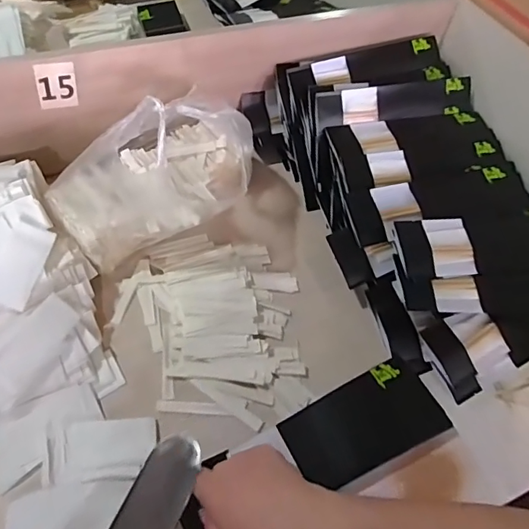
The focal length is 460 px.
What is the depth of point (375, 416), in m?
0.487
